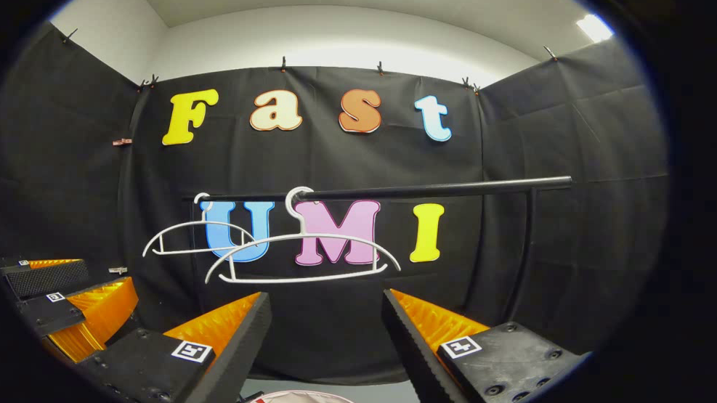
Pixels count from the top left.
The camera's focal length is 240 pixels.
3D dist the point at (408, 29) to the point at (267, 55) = 105.3 cm
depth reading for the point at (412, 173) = 101.1 cm
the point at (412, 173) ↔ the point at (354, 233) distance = 39.4 cm
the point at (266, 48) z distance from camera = 95.4 cm
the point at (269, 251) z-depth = 83.2 cm
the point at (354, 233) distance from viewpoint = 90.9 cm
